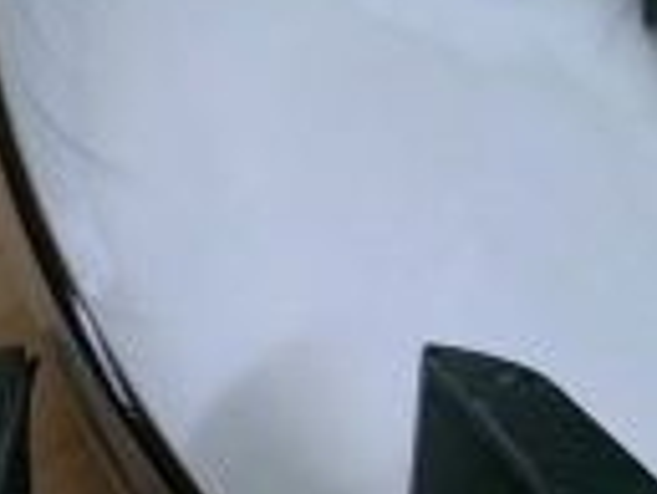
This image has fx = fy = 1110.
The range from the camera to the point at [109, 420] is 84 millimetres.
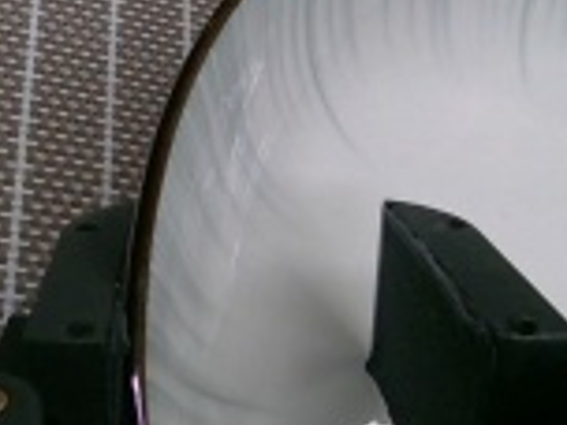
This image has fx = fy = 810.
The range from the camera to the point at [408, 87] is 134 millimetres.
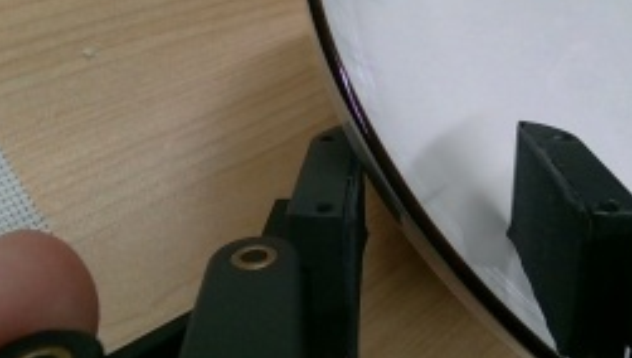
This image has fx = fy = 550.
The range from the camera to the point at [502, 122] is 134 millimetres.
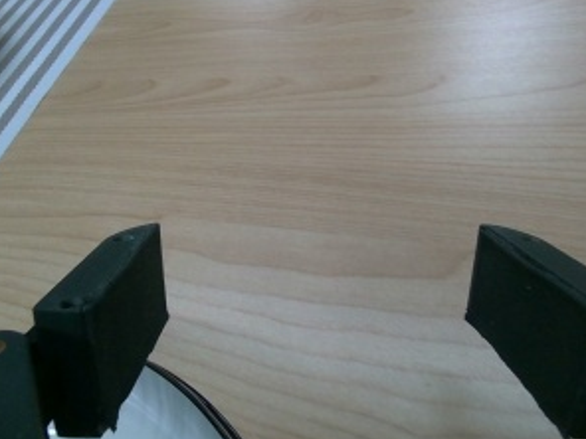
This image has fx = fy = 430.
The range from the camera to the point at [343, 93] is 221 millimetres.
